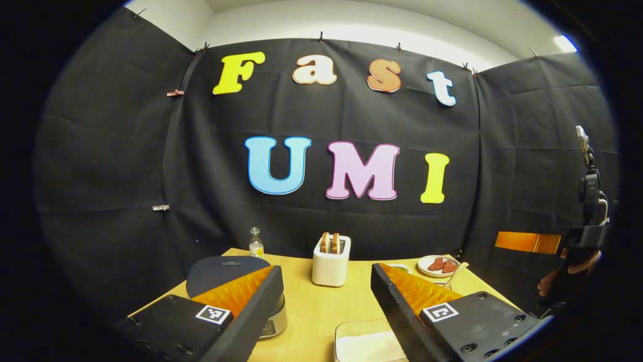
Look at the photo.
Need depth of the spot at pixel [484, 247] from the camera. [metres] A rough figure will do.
0.80 metres from the camera.
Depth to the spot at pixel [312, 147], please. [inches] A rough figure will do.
Around 38 inches.
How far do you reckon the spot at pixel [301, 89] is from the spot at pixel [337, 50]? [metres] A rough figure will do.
My estimate is 0.37 metres.
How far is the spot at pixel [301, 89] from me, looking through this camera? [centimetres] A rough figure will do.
About 96 centimetres from the camera.
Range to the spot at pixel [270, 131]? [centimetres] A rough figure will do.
Roughly 97 centimetres from the viewpoint.
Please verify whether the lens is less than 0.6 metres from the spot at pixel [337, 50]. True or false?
False.
